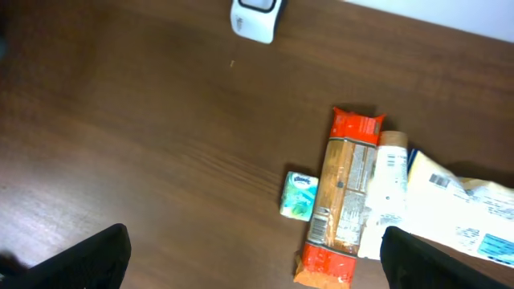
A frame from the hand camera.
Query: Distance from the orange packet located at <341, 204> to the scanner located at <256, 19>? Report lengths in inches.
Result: Estimated: 14.4 inches.
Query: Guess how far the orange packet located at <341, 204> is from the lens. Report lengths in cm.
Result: 42.6 centimetres from the camera.
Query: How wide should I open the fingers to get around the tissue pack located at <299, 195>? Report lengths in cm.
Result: I'd say 5.4 centimetres.
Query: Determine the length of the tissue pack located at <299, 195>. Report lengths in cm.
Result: Around 7.7 centimetres long.
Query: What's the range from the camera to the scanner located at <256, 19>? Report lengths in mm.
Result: Looks like 489 millimetres.
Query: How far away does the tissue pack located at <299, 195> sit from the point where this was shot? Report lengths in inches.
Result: Somewhere near 17.6 inches.
